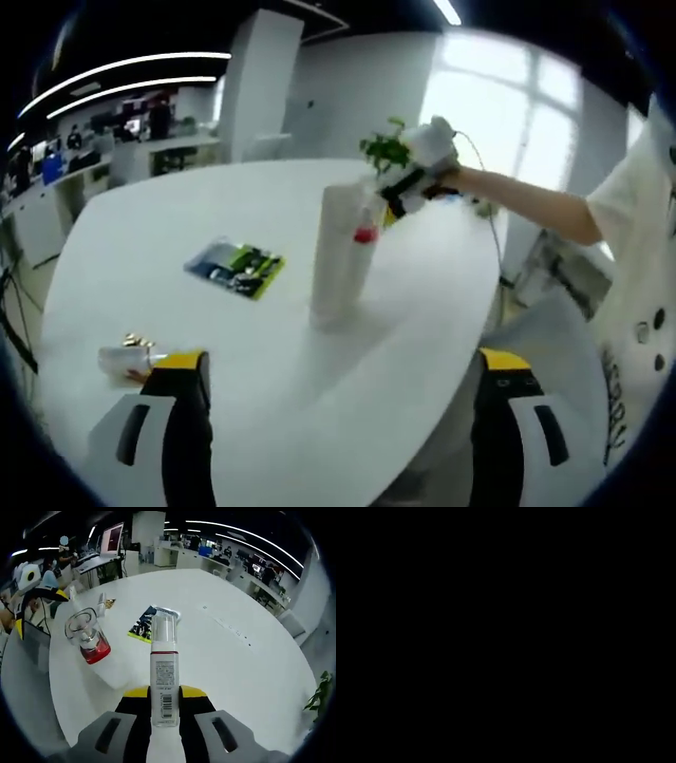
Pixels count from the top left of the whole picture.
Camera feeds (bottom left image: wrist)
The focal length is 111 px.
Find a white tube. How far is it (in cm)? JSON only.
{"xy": [163, 684], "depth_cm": 9.9}
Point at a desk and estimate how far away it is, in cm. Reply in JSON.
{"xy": [220, 653], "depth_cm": 28.1}
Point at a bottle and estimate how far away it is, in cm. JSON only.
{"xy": [87, 637], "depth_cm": 9.2}
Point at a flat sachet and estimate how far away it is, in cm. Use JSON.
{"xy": [142, 624], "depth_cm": 32.3}
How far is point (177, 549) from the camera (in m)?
2.285
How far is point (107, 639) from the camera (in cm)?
27.8
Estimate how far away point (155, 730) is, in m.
0.152
